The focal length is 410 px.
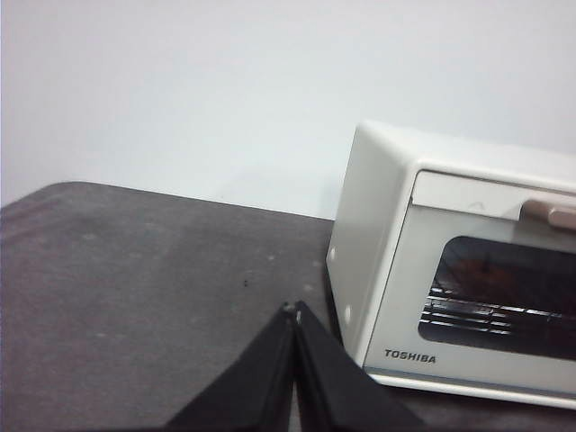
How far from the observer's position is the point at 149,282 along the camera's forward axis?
0.450 metres

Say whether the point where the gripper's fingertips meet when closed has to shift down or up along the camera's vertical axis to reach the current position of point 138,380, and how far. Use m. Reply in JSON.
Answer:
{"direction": "down", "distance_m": 0.100}

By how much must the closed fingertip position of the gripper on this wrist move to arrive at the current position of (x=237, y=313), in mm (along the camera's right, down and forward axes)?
(-60, 74, 292)

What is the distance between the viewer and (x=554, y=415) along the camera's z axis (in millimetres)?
362

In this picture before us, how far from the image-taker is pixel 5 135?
2.254ft

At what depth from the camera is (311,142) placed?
0.686 m

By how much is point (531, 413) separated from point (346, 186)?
0.268 meters

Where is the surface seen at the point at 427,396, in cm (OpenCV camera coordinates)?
(11.6, 15.8, 36.0)

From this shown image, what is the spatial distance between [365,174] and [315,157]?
33.5 centimetres

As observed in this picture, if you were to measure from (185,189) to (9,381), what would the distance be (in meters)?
0.455

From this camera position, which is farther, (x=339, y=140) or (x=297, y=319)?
(x=339, y=140)

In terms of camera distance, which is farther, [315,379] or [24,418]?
[24,418]

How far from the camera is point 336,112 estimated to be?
667 millimetres

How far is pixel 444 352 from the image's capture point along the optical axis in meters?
0.321

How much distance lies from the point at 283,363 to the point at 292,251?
1.657 feet

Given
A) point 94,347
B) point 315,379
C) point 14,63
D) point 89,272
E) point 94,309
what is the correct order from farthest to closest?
point 14,63, point 89,272, point 94,309, point 94,347, point 315,379

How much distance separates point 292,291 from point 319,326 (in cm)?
39.2

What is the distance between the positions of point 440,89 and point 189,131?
16.25 inches

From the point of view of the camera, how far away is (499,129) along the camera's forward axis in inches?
26.51

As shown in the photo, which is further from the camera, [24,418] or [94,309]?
[94,309]

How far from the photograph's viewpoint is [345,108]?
2.181 ft

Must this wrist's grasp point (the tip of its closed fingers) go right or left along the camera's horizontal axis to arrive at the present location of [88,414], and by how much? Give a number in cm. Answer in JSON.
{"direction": "left", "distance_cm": 14.2}

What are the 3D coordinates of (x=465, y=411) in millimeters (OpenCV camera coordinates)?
(146, 167, 350)

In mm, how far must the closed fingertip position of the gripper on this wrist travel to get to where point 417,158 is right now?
169

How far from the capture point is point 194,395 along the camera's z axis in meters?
0.314

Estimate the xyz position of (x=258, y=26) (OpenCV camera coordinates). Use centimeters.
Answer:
(-5.5, -28.9, 62.4)

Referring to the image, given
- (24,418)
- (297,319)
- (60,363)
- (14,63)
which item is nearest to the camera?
(297,319)
